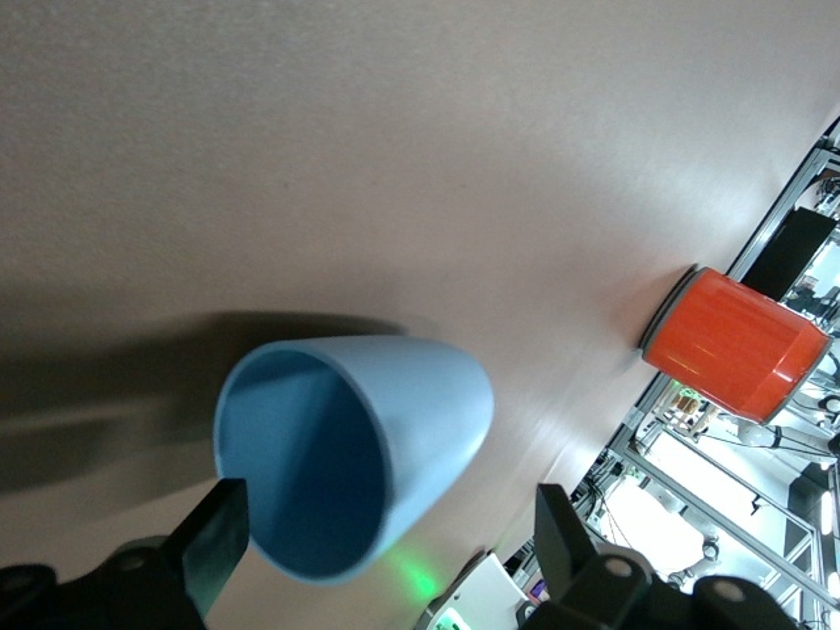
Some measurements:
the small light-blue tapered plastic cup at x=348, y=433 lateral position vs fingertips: left by 2 centimetres
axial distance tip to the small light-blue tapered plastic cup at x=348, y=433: 6 centimetres
